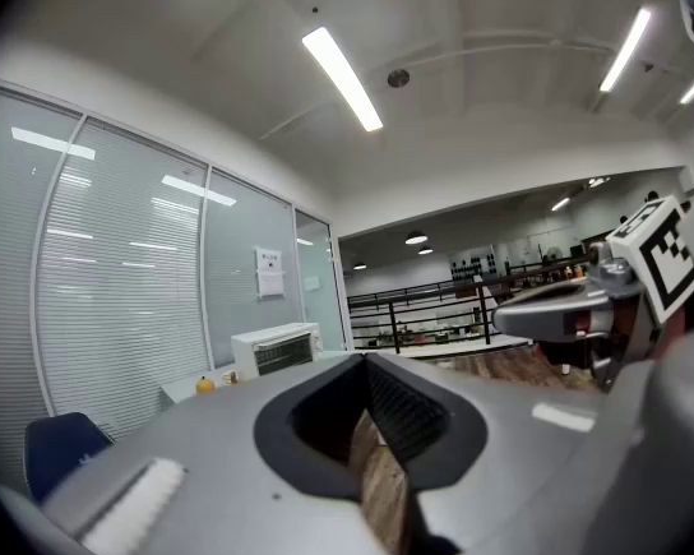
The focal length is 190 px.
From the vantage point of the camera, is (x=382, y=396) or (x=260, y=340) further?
(x=260, y=340)

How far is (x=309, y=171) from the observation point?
2648mm

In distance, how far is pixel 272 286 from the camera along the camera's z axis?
1.808m

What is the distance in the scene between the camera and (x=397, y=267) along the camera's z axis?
6712 mm

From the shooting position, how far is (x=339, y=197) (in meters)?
3.195

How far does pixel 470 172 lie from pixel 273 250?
9.045ft

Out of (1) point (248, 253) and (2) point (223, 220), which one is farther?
(1) point (248, 253)

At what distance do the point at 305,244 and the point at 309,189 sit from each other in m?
0.866

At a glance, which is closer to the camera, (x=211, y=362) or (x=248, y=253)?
(x=211, y=362)

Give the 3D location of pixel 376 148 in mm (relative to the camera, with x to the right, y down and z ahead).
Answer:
(505, -2212, 2838)

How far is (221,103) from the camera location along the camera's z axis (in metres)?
1.265

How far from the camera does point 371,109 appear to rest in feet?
4.557

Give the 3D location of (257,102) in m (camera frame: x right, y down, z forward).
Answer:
(-1.084, -2.015, 1.603)

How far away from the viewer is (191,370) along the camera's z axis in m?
1.020

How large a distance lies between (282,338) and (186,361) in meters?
0.785

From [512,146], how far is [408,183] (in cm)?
167.8

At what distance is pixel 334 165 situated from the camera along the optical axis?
10.631 feet
